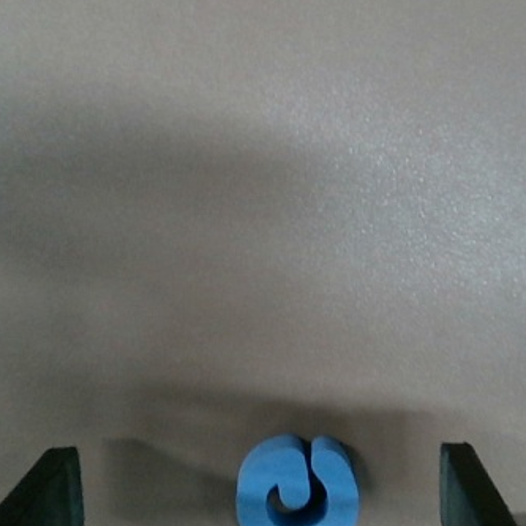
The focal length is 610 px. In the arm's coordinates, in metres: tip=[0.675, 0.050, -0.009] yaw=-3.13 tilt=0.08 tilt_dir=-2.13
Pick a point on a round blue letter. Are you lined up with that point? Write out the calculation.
Round blue letter: pixel (296, 496)
Where the gripper would land: (261, 455)
Gap right in the image ≈ 0.009 m
Gap up in the image ≈ -0.006 m
Image right, in the arm's axes = (cos(yaw), sin(yaw)) = (cos(-3.13), sin(-3.13)) = (-1.000, -0.012)
Image up, in the arm's axes = (-sin(yaw), cos(yaw)) = (0.012, -1.000)
Move = gap right · image right + gap up · image up = 0.009 · (-1.000, -0.012) + (-0.006) · (0.012, -1.000) = (-0.009, 0.006) m
Target = tip + move = (0.675, 0.050) + (-0.009, 0.006) = (0.666, 0.056) m
Length of the move = √((-0.009)² + 0.006²) = 0.011 m
Lined up (within 0.02 m)? 0.011 < 0.02, so yes
